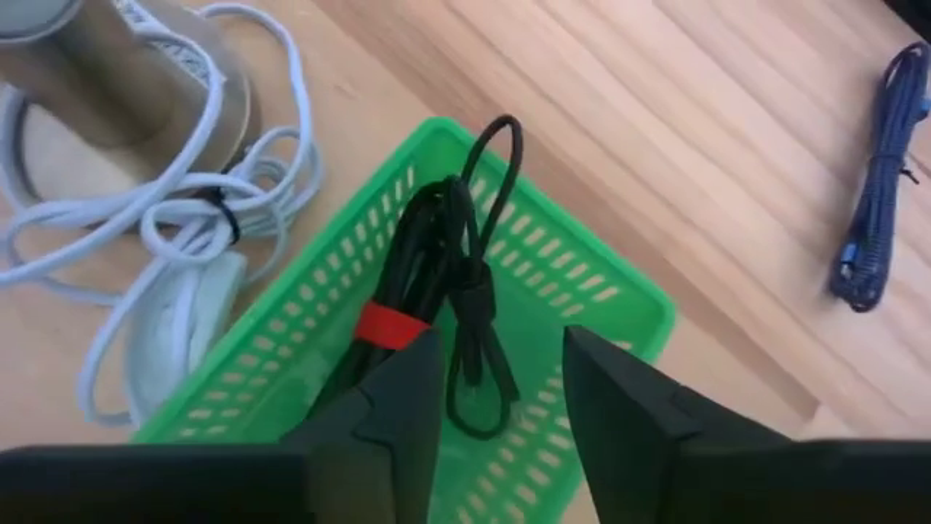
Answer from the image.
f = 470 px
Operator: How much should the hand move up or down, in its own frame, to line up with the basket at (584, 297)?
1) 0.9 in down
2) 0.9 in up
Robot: 1
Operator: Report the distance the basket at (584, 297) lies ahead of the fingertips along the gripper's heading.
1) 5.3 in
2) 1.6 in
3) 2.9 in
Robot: 3
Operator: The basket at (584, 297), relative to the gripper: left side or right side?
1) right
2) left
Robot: 1
